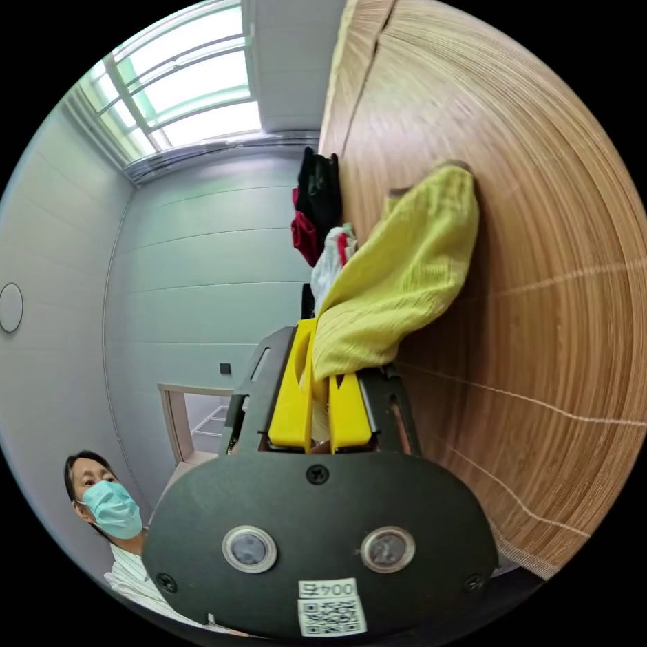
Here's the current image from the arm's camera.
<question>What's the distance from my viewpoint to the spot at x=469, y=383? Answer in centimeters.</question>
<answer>About 15.4 centimeters.</answer>
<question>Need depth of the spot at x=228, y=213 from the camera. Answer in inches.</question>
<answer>About 79.0 inches.</answer>
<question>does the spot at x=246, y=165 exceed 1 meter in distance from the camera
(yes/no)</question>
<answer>Yes.</answer>
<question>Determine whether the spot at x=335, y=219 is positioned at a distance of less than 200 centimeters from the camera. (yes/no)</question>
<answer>Yes.</answer>
